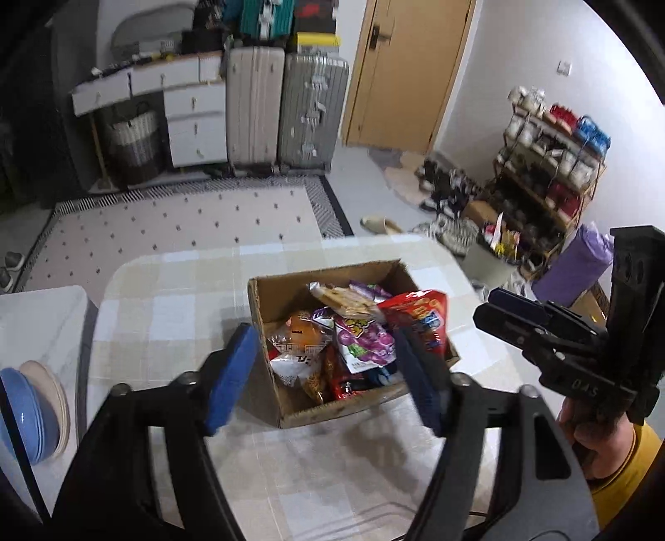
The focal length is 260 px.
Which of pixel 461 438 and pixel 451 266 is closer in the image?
pixel 461 438

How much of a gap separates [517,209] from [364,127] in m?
1.377

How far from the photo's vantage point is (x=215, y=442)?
0.236 meters

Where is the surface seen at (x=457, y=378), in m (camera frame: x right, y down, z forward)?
(0.048, 0.042, 0.076)

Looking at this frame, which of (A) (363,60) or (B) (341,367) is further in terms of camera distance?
(A) (363,60)

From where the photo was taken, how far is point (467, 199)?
1.528 m

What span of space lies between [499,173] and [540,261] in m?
0.712

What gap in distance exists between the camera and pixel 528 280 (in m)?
1.266

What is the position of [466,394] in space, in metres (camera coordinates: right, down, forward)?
(0.047, 0.044, 0.067)

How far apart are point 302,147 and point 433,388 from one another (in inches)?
60.57

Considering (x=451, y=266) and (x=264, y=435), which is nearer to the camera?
(x=264, y=435)

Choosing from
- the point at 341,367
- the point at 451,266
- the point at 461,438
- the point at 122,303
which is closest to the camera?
the point at 461,438

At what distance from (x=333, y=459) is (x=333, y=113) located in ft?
4.969

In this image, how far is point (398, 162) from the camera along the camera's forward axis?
1.960m

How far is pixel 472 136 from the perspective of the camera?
1.780m

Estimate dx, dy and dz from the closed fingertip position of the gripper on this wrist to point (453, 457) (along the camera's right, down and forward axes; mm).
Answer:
(33, 15, -87)

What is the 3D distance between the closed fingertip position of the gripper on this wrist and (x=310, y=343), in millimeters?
124

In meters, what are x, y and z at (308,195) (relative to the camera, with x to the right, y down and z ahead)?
(-0.087, -0.364, 1.394)

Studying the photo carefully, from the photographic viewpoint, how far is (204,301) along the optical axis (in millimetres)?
371

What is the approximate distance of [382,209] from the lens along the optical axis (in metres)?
1.411

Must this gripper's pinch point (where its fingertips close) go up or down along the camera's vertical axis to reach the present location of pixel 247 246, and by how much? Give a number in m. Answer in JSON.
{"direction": "up", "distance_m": 0.061}

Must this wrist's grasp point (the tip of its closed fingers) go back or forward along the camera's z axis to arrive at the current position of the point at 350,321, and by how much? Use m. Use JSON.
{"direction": "forward", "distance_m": 0.134}

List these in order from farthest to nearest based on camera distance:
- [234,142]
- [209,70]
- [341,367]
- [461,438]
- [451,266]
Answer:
[234,142] → [209,70] → [451,266] → [341,367] → [461,438]

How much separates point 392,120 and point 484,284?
1653mm

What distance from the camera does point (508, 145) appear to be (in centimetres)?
131.5

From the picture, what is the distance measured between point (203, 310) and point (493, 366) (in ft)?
1.642

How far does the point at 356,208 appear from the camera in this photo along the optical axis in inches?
53.93
